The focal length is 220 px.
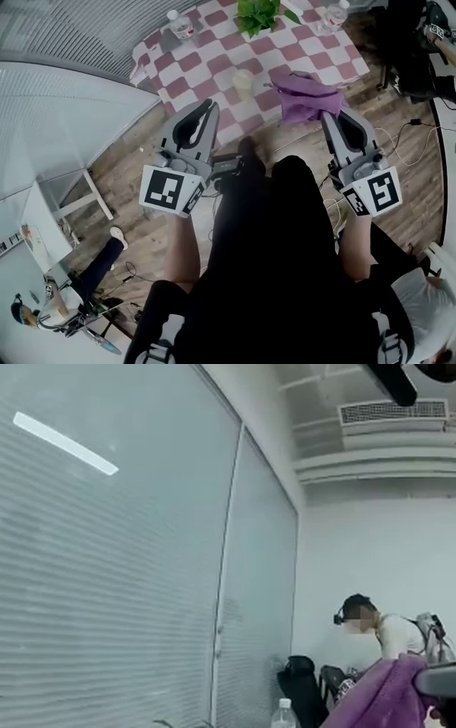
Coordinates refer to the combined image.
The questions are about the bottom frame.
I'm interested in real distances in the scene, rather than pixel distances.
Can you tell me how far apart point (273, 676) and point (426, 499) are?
7.697 feet

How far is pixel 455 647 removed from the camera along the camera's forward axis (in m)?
1.105

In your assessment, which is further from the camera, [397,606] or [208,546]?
[397,606]

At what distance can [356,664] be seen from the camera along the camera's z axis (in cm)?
141.5

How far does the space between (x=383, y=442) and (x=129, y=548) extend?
7.318 feet

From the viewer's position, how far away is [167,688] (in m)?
0.653

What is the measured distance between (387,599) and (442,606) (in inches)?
19.99

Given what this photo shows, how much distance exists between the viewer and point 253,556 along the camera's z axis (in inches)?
51.93

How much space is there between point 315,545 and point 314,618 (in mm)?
737

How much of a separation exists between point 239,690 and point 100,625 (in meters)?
0.791

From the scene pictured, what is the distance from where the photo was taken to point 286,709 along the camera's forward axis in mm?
484

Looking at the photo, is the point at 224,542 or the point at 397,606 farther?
the point at 397,606

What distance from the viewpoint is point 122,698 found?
0.524m

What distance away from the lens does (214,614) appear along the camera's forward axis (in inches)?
36.96

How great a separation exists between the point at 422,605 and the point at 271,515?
1.485m

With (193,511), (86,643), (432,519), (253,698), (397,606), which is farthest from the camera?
(432,519)

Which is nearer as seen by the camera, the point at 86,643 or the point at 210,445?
the point at 86,643

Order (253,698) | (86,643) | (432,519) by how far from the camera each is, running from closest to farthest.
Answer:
(86,643), (253,698), (432,519)

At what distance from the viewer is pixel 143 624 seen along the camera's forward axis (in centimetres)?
65.6

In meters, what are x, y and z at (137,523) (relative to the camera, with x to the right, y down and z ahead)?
(-0.280, -0.079, 0.712)

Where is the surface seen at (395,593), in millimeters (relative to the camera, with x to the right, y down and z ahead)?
(1425, 327, 1557)

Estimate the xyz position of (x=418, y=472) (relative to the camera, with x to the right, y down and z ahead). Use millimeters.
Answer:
(1748, -859, 1748)

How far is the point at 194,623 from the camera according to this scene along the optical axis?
0.839 metres
